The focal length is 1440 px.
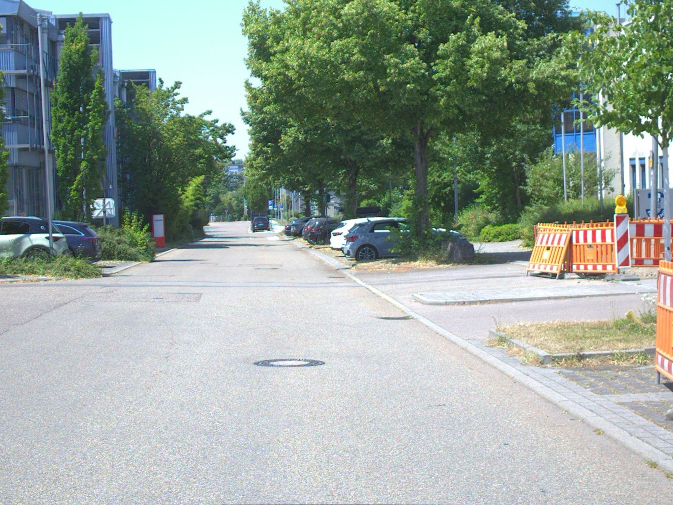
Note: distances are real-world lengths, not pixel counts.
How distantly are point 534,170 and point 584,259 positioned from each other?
29.7 meters

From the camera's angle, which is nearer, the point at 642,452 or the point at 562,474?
the point at 562,474

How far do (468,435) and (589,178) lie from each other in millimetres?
40228

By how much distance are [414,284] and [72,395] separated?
65.8 ft

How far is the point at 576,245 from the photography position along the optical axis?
101ft

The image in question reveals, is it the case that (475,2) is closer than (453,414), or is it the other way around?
(453,414)

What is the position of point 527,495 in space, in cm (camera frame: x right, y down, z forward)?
(110, 140, 836)

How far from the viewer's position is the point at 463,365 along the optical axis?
623 inches

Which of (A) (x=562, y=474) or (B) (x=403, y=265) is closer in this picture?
(A) (x=562, y=474)

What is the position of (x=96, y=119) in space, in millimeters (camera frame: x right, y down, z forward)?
(-8809, -4860, 52872)

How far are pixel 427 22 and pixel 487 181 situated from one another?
34.7 m

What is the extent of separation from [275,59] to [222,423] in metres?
32.1

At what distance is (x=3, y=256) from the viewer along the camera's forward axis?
38584 mm

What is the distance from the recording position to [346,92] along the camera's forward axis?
4048 cm

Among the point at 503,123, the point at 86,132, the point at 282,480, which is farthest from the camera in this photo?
the point at 86,132

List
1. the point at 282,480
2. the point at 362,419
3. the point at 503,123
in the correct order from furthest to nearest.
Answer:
the point at 503,123 > the point at 362,419 > the point at 282,480

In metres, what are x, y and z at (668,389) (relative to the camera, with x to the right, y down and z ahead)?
(3.00, 1.23, 13.10)

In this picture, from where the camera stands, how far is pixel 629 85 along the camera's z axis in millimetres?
16939

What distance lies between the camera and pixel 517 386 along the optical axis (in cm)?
1379

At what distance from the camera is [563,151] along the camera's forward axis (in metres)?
51.1

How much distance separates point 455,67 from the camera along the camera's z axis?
127 feet

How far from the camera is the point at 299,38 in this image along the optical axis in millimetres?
42334

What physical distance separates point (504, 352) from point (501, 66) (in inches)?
872
